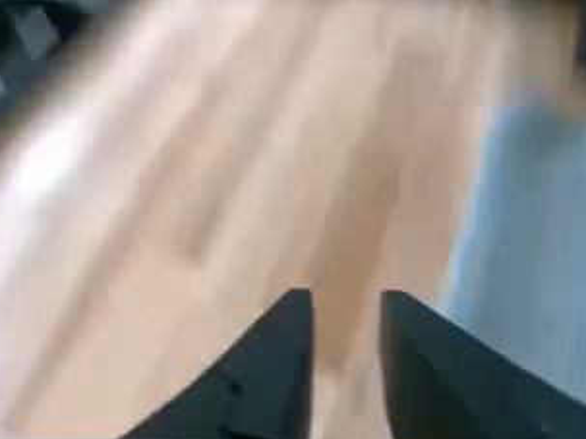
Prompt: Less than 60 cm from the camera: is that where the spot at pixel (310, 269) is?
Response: Yes.

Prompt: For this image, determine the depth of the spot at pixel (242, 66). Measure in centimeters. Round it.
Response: 46

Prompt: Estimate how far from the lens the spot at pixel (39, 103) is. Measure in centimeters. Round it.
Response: 45

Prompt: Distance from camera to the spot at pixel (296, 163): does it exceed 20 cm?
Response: Yes.

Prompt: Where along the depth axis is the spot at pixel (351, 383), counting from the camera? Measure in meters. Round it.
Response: 0.28

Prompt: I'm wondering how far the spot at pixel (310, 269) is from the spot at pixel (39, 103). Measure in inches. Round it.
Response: 10

